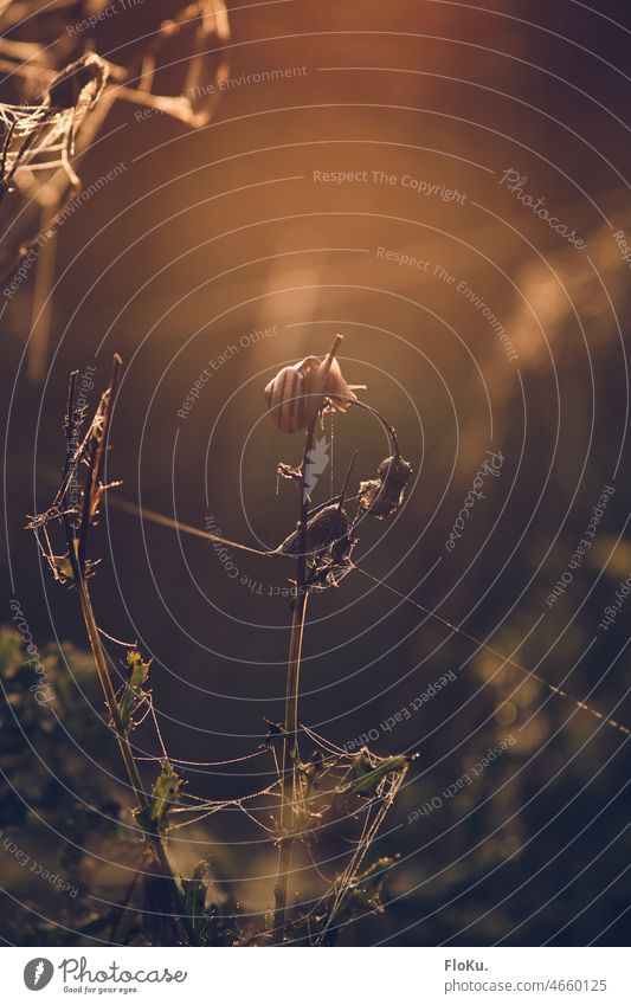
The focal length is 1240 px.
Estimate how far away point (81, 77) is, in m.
0.342
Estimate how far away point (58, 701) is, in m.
0.387
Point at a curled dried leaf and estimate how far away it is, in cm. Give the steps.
Position in the image: (385, 488)
Edge pixels: (369, 514), (403, 458)
Apparent size = sqrt((403 - 369)**2 + (514 - 458)**2) = 66 px
Real size ~ 1.6 cm
Depth = focal length * real size / apparent size = 1240 * 1.6 / 66 = 30.1 cm
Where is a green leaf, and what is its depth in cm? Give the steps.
Position in the image: (133, 688)
Edge pixels: (126, 732), (139, 652)
Apparent size = sqrt((139 - 126)**2 + (732 - 652)**2) = 81 px
Real size ~ 2.0 cm
Depth = focal length * real size / apparent size = 1240 * 2.0 / 81 = 30.6 cm
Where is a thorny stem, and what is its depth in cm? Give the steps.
Position in the image: (293, 690)
Edge pixels: (278, 941), (340, 335)
Apparent size = sqrt((340 - 278)**2 + (941 - 335)**2) = 609 px
Real size ~ 15.9 cm
Depth = focal length * real size / apparent size = 1240 * 15.9 / 609 = 32.4 cm
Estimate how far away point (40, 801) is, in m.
0.378
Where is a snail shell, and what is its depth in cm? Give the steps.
Position in the image: (307, 392)
Edge pixels: (270, 411), (341, 374)
Apparent size = sqrt((341 - 270)**2 + (411 - 374)**2) = 80 px
Real size ~ 1.9 cm
Depth = focal length * real size / apparent size = 1240 * 1.9 / 80 = 29.4 cm
